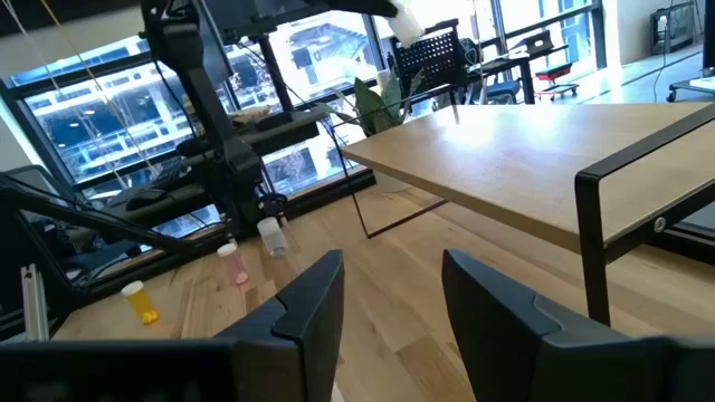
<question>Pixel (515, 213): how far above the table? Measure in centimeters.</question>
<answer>15.5</answer>
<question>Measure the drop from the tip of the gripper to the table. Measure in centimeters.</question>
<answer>20.3</answer>
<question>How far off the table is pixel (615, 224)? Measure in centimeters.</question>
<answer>15.6</answer>
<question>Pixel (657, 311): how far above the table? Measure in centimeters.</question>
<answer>0.0</answer>
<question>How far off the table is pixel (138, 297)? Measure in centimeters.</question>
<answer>4.5</answer>
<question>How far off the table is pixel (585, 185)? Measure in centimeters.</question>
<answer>18.5</answer>
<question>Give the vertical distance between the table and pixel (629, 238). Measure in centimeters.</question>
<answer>15.1</answer>
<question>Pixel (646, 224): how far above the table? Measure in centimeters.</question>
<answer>15.3</answer>
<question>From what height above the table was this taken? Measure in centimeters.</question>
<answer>26.2</answer>
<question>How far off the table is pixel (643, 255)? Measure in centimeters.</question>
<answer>0.0</answer>
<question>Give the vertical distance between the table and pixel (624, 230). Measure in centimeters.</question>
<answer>15.5</answer>
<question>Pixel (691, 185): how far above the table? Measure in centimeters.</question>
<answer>15.7</answer>
